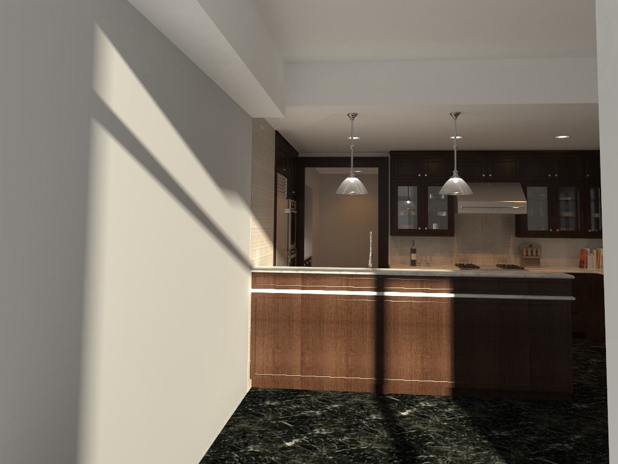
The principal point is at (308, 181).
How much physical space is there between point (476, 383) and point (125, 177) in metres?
3.70

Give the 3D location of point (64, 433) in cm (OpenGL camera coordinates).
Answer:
(-85, -88, -186)

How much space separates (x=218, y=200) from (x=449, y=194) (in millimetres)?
2475

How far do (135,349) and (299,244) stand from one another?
5.82 meters

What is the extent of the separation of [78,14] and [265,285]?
3.39 meters

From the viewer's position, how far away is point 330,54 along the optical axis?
185 inches

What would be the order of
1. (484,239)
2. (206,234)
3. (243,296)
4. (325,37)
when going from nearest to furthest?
(206,234) → (325,37) → (243,296) → (484,239)

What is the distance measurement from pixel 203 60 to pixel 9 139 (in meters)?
1.76

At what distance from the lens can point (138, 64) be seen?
246 cm

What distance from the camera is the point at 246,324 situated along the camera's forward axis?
473 cm

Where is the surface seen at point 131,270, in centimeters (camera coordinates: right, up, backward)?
(-80, -40, -238)

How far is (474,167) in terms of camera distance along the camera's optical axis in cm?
775

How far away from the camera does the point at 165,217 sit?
280cm

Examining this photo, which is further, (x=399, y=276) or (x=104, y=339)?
(x=399, y=276)

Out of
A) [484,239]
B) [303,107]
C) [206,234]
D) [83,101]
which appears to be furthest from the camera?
[484,239]

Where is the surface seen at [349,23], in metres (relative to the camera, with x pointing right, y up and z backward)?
(0.30, 1.17, -3.94)

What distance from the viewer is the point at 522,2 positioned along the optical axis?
353 centimetres

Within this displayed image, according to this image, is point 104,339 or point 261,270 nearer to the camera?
point 104,339

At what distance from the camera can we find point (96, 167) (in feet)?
6.81

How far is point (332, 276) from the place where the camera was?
485 centimetres

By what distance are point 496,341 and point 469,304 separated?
1.27ft

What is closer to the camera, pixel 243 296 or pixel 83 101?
pixel 83 101

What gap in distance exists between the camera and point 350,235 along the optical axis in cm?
1165
